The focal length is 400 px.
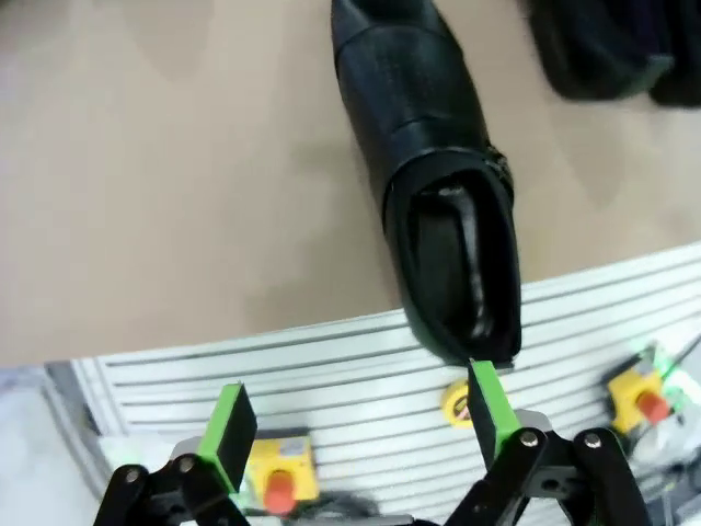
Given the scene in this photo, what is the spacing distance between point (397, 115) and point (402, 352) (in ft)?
1.037

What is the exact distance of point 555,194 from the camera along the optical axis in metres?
0.280

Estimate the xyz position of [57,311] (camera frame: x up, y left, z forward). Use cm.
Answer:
(-3.7, 25.8, 28.1)

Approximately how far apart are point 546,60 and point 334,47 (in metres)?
0.158

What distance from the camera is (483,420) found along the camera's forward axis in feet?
0.381

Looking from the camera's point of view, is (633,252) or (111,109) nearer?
(111,109)

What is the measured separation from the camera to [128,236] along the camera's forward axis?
271 millimetres

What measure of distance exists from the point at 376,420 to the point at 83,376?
1.324ft

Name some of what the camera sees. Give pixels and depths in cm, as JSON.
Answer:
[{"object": "ribbed white panel", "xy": [329, 372], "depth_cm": 45.8}]

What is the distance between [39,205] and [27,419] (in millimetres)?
1464

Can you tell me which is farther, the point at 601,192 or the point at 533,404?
the point at 533,404

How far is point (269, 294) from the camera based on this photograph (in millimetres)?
287

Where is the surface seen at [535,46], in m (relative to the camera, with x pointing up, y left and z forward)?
(0.172, -0.142, 0.252)

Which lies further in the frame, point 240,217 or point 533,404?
point 533,404

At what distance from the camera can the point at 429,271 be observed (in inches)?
8.77

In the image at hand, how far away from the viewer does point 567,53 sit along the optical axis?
0.707 ft

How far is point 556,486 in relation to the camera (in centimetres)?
8.6

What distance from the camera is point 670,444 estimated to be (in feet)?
1.553
